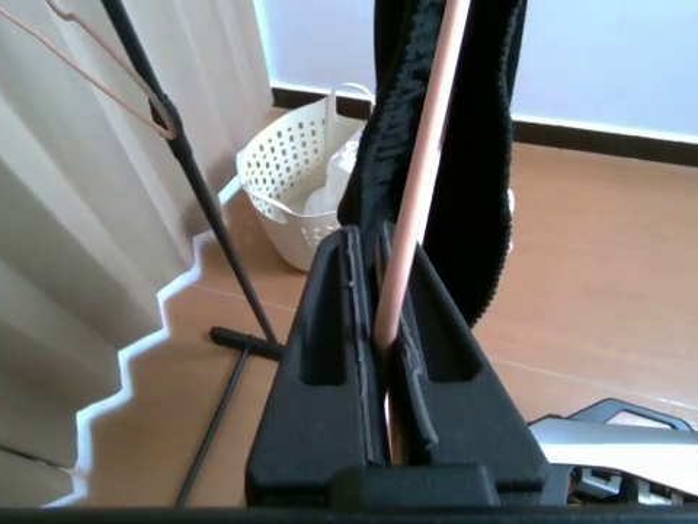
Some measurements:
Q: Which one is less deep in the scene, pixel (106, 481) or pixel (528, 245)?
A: pixel (106, 481)
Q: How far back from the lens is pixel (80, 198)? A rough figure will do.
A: ~1046 mm
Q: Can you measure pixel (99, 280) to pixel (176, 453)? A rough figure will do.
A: ~471 mm
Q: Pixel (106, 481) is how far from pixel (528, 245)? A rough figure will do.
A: ~1309 mm
